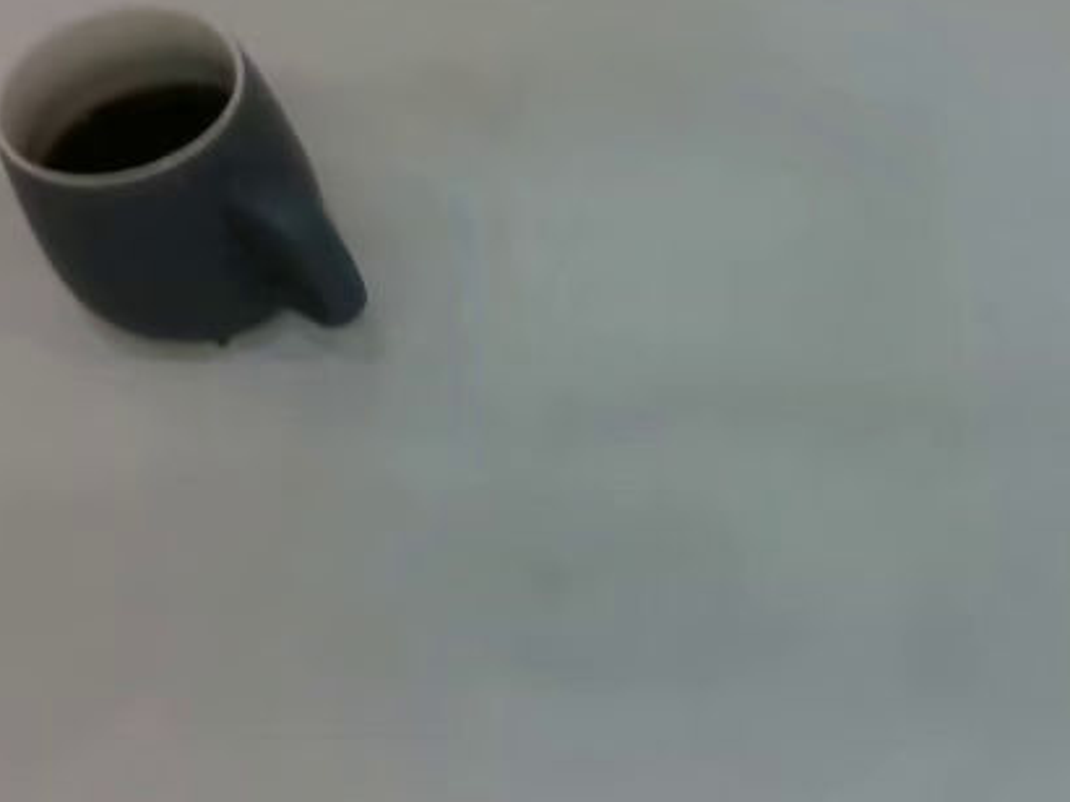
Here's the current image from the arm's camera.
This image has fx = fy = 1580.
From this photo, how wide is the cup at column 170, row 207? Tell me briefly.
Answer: It's about 9.1 cm across.
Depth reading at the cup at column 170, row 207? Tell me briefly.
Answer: 51.1 cm.
